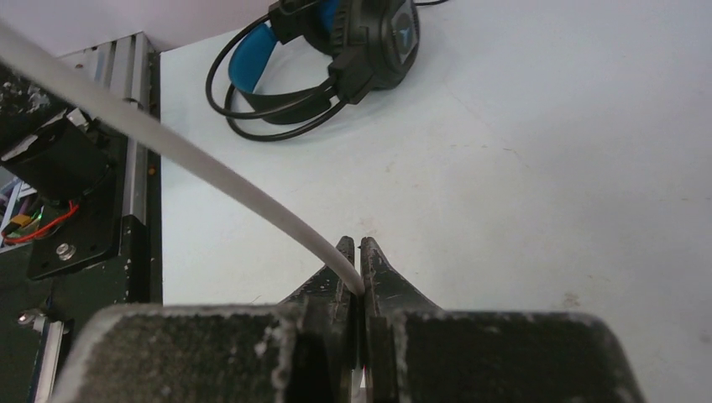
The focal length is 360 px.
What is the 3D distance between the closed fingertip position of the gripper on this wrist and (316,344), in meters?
0.11

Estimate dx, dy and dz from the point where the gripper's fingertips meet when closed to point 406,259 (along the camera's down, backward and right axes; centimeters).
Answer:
(2.4, -11.7, 3.6)

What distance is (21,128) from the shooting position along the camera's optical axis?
0.854ft

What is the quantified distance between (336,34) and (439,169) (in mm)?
155

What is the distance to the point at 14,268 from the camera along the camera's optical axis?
30.4 cm

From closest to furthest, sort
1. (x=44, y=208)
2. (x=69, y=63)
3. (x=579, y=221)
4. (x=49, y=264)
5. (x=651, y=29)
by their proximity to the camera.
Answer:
(x=579, y=221)
(x=49, y=264)
(x=44, y=208)
(x=651, y=29)
(x=69, y=63)

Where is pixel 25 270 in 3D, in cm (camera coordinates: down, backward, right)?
(5.8, -30.1, -28.1)

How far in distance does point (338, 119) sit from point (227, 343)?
0.35m

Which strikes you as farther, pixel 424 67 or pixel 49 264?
pixel 424 67

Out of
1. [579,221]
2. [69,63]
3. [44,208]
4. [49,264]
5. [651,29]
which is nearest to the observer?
[579,221]

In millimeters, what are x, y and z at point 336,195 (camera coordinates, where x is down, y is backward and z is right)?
(-6, -310, -20)

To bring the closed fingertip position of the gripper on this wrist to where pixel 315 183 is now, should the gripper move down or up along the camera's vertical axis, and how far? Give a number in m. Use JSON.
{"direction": "up", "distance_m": 0.034}

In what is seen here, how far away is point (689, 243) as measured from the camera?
0.800 ft

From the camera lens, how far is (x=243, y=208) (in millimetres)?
315

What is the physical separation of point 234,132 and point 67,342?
0.23m

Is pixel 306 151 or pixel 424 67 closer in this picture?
pixel 306 151

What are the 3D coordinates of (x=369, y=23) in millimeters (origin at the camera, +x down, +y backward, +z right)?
(-157, -316, 9)

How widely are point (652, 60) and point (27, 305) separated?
60.2cm

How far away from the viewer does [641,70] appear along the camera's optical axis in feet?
1.15

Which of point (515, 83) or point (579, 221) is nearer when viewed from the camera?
point (579, 221)

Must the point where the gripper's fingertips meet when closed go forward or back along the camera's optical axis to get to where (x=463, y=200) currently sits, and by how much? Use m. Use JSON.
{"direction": "forward", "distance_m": 0.140}

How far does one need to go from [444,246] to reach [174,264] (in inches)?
8.46

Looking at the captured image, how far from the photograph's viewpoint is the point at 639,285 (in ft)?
0.76

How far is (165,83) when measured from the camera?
453 millimetres

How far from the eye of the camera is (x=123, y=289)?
282 mm

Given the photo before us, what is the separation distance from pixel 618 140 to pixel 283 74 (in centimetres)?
34.8

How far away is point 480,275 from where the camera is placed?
25.0cm
